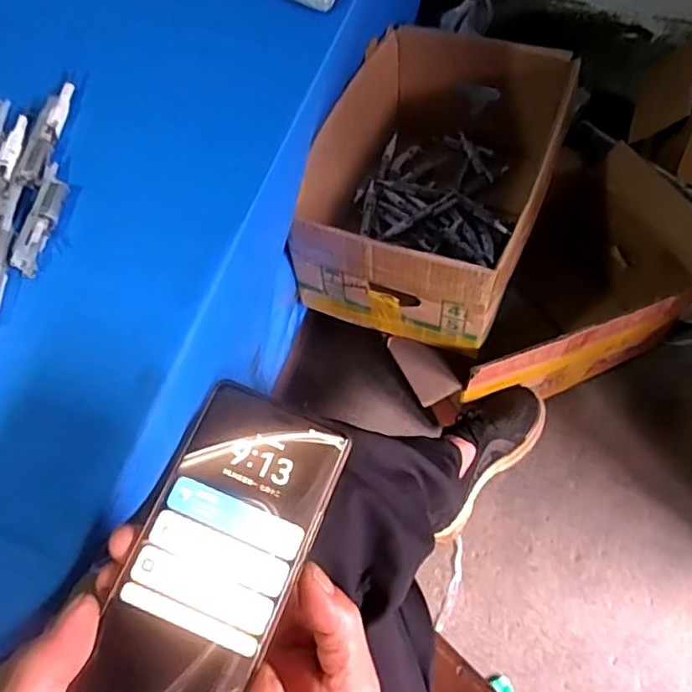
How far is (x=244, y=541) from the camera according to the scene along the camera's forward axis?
28.5cm

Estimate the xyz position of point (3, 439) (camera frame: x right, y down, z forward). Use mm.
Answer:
(-231, 63, 402)

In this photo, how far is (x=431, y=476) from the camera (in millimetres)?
604

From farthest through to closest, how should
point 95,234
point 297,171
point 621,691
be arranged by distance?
1. point 621,691
2. point 297,171
3. point 95,234

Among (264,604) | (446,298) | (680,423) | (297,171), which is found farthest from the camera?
(680,423)

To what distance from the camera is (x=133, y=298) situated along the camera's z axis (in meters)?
0.445

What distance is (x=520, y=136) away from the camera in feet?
3.238

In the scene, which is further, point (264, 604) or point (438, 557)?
point (438, 557)

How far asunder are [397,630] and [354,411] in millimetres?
589

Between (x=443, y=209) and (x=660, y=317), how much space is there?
0.366m

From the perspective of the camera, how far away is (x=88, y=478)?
39.2cm

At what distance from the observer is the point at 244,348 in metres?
0.645

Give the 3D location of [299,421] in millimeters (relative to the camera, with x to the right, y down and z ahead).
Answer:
(-24, 39, 306)

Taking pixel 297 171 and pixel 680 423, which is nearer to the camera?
pixel 297 171

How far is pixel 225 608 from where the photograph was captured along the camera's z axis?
0.276 m

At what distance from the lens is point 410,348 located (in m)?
0.896

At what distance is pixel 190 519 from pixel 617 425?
0.936 metres

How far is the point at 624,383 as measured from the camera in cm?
108.1

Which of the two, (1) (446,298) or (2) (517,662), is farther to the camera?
(2) (517,662)

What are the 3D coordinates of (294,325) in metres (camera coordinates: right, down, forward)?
(-0.082, -0.033, 0.944)

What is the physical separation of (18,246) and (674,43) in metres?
1.137

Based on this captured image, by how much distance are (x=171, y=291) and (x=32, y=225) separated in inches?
4.67

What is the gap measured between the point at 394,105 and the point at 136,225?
2.168ft
